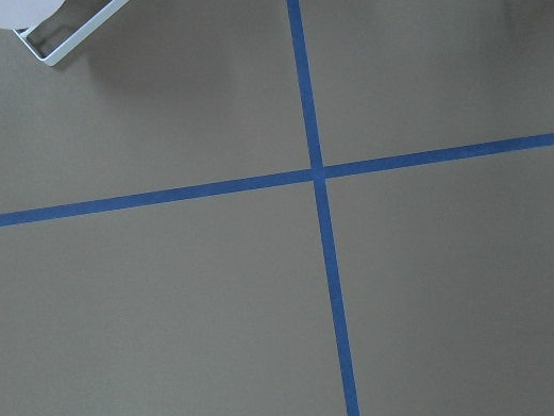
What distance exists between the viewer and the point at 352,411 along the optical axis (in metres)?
0.399

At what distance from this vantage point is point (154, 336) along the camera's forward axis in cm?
40.4

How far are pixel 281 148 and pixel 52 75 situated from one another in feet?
0.648

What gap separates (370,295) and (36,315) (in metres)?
0.275

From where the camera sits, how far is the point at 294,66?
1.333 feet

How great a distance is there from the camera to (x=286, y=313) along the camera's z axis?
40.2 centimetres

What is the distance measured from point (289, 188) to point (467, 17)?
200 millimetres

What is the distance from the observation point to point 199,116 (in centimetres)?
40.7

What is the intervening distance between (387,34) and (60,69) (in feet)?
0.884

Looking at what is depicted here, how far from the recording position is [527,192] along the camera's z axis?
1.310 ft

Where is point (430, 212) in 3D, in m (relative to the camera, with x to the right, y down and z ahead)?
(0.124, 0.004, 0.401)

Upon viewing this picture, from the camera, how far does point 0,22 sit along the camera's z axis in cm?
31.5

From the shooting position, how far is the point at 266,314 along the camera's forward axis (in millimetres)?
402

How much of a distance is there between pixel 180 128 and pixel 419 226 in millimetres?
211

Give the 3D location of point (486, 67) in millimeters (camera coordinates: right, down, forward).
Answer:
(170, -114, 402)

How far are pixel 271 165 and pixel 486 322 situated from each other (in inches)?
8.52

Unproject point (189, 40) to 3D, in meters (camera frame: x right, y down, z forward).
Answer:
(-0.071, -0.136, 0.409)

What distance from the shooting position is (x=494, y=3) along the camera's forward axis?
0.403m
